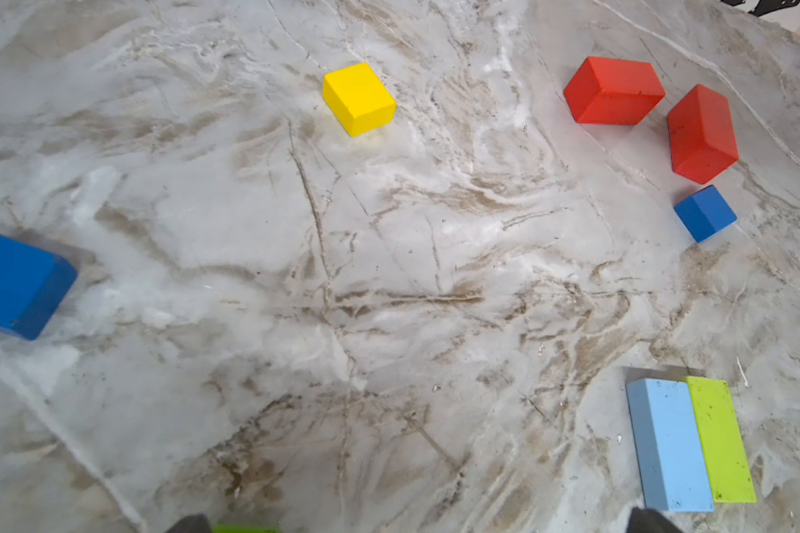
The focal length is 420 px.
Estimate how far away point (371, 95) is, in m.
0.24
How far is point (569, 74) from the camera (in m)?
0.33
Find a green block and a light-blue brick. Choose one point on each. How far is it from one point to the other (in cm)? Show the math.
Green block: pixel (725, 457), depth ≈ 22.0 cm
Light-blue brick: pixel (675, 483), depth ≈ 20.6 cm
Difference in the image plane ≈ 3.5 cm
Depth difference = 22.0 − 20.6 = 1.4 cm
Distance = √(difference in the image plane² + depth difference²) = √(3.5² + 1.4²) = 3.8 cm
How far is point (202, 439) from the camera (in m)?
0.17
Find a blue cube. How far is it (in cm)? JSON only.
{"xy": [2, 284], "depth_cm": 15.1}
